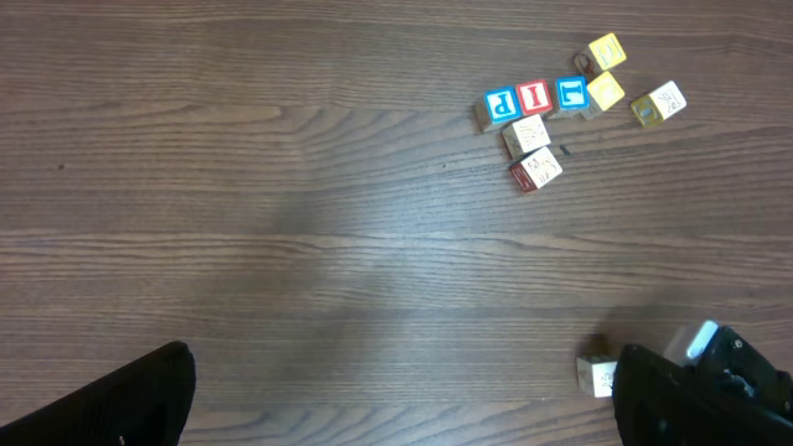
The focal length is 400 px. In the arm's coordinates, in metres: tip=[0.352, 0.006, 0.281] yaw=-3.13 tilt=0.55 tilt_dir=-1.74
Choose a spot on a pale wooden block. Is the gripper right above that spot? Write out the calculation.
Pale wooden block: at (524, 135)
Spot straight below the gripper: (363, 285)
Gap right in the picture ≈ 0.148 m
Gap up in the picture ≈ 0.142 m
Picture right, in the arm's axes = (cos(yaw), sin(yaw)) = (cos(-3.13), sin(-3.13)) = (-1.000, -0.012)
Picture up, in the arm's axes = (-sin(yaw), cos(yaw)) = (0.012, -1.000)
Move = gap right * picture right + gap up * picture up = 0.148 * (-1.000, -0.012) + 0.142 * (0.012, -1.000) = (-0.146, -0.144) m
New position = tip + move = (0.352, 0.006) + (-0.146, -0.144) = (0.206, -0.138) m
Length of the move = sqrt((-0.146)^2 + (-0.144)^2) = 0.205 m
Lined up (within 0.02 m)? 0.205 >= 0.02, so no
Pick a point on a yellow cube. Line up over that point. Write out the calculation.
Yellow cube: at (604, 88)
Spot straight below the gripper: (363, 285)
Gap right in the picture ≈ 0.228 m
Gap up in the picture ≈ 0.191 m
Picture right, in the arm's axes = (cos(yaw), sin(yaw)) = (cos(-3.13), sin(-3.13)) = (-1.000, -0.012)
Picture up, in the arm's axes = (-sin(yaw), cos(yaw)) = (0.012, -1.000)
Move = gap right * picture right + gap up * picture up = 0.228 * (-1.000, -0.012) + 0.191 * (0.012, -1.000) = (-0.226, -0.194) m
New position = tip + move = (0.352, 0.006) + (-0.226, -0.194) = (0.126, -0.188) m
Length of the move = sqrt((-0.226)^2 + (-0.194)^2) = 0.298 m
Already lined up (within 0.02 m)? 0.298 >= 0.02, so no
